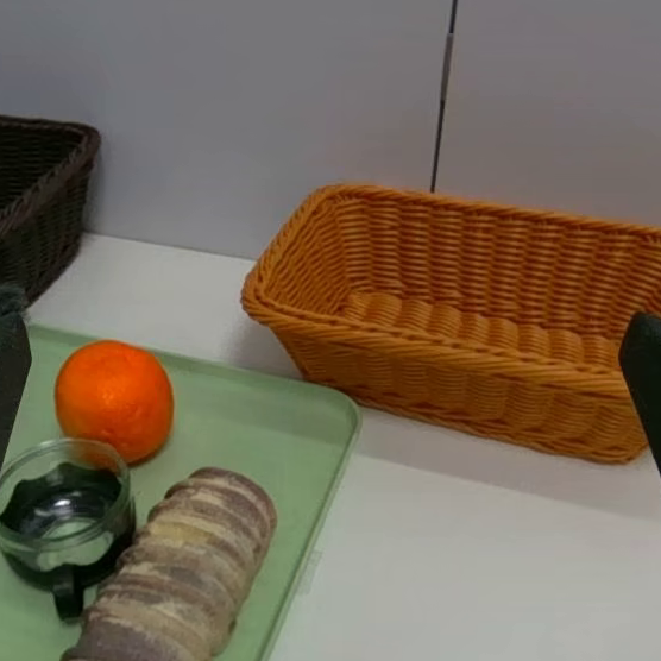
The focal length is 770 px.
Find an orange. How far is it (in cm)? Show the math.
Position in the image: (114, 400)
Opposite edges: (59, 372), (171, 422)
Size in pixels = √((171 − 59)² + (422 − 372)²) = 123 px
Physical size ≈ 7.3 cm
Depth = focal length × physical size / size in pixels = 770 × 7.3 / 123 = 45.7 cm
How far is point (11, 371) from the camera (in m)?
0.112
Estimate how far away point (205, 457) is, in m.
0.485
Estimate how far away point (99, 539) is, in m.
0.403
